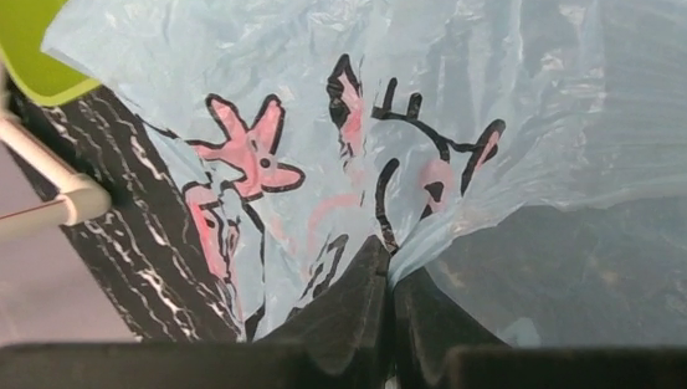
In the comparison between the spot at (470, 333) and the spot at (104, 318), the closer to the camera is the spot at (470, 333).
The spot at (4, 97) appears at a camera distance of 0.65 meters.
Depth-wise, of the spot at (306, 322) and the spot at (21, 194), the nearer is the spot at (306, 322).
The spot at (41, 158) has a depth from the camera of 0.62 meters.
